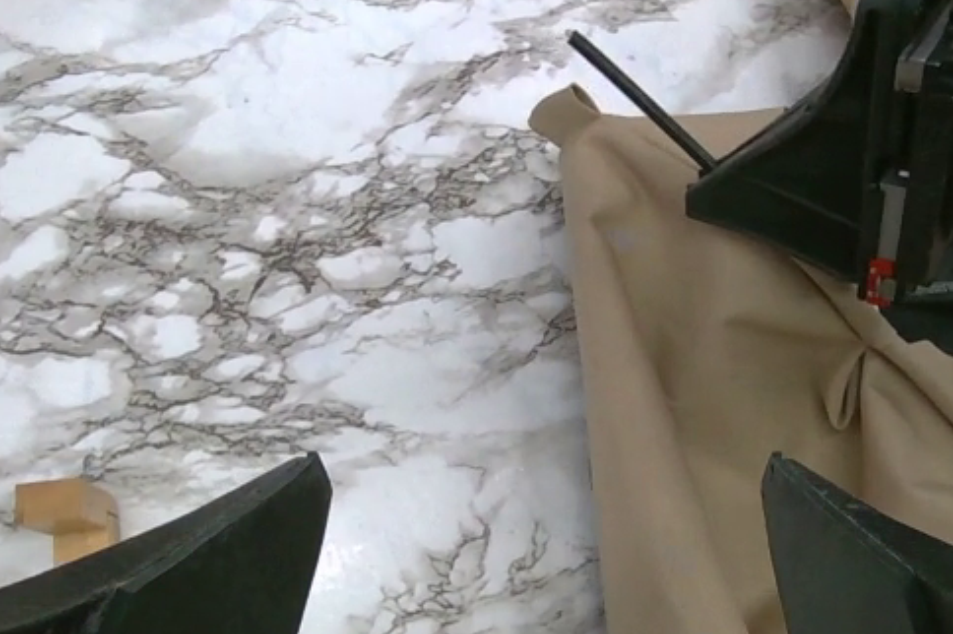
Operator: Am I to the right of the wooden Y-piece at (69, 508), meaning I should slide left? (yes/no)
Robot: yes
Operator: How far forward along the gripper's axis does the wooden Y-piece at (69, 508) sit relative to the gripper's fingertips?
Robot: around 0.06m
